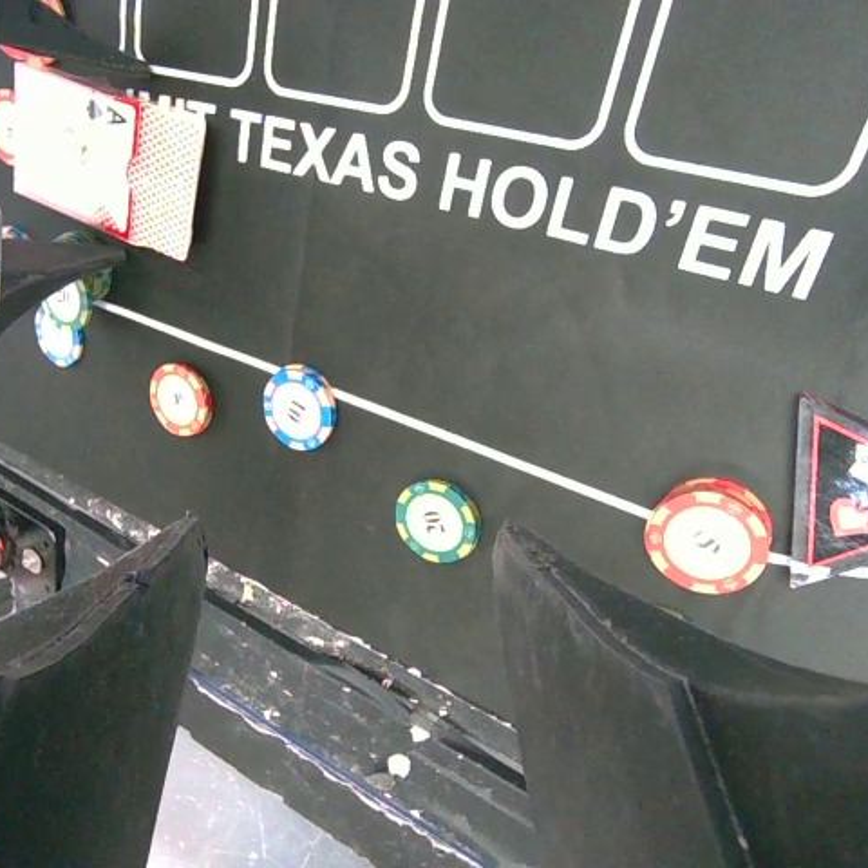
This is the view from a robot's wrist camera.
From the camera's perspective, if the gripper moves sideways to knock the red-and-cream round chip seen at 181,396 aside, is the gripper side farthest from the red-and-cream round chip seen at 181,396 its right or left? right
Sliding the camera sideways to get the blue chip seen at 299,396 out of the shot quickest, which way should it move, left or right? right
